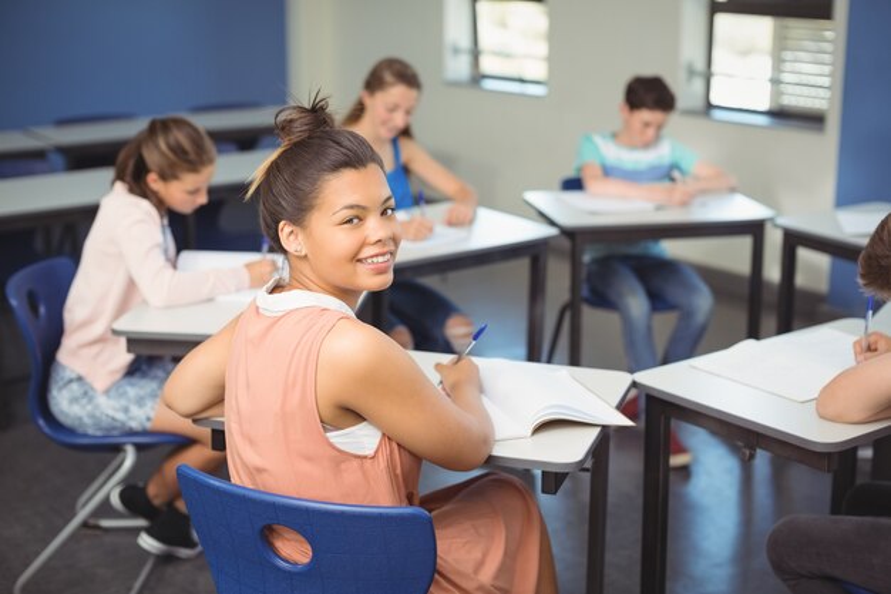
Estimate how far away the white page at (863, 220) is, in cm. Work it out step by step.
Edge pixels: (836, 211), (890, 211)
Physical span ≈ 17.3 cm
Span in pixels = 890 − 836 = 54 px
Focal length ≈ 1240 px
Depth = focal length × physical span ÷ span in pixels = 1240 × 17.3 ÷ 54 = 397.3 cm
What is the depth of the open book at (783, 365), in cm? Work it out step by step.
Edge pixels: (692, 365), (855, 338)
Physical span ≈ 34.6 cm
Span in pixels = √((855 − 692)² + (365 − 338)²) = 165 px
Depth = focal length × physical span ÷ span in pixels = 1240 × 34.6 ÷ 165 = 260.0 cm
